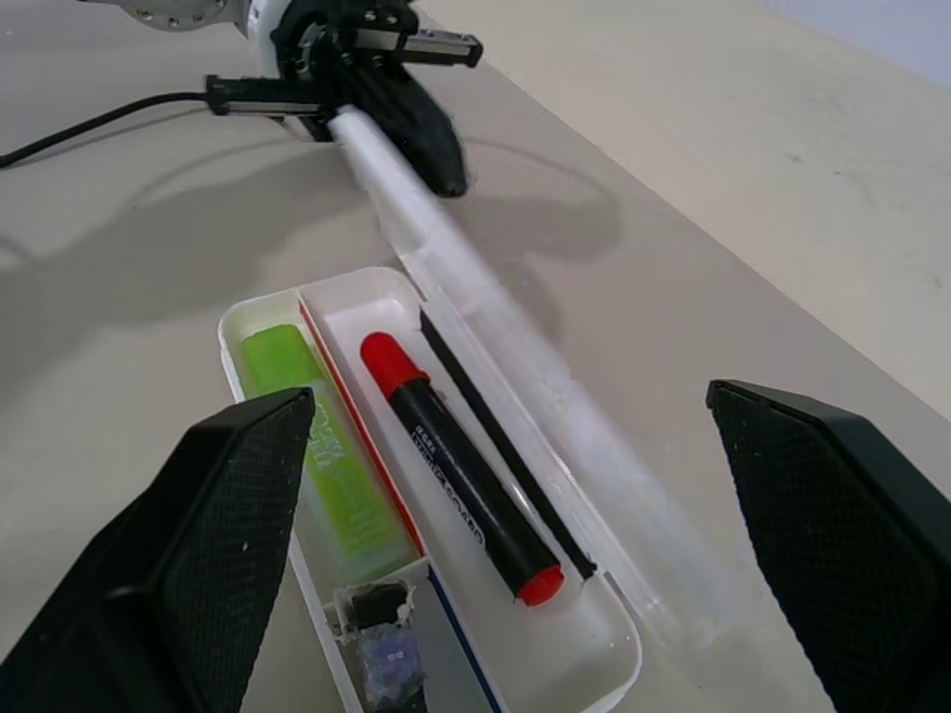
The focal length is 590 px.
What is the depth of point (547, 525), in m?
0.217
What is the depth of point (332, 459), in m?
0.210
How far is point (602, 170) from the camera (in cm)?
39.0
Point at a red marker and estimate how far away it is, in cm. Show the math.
Position in the image: (453, 484)
Opposite edges: (367, 336), (550, 598)
Size in the image = √((550 − 367)² + (598 − 336)²) = 320 px
True size ≈ 12.6 cm
Distance = focal length × true size / size in the image = 590 × 12.6 / 320 = 23.2 cm
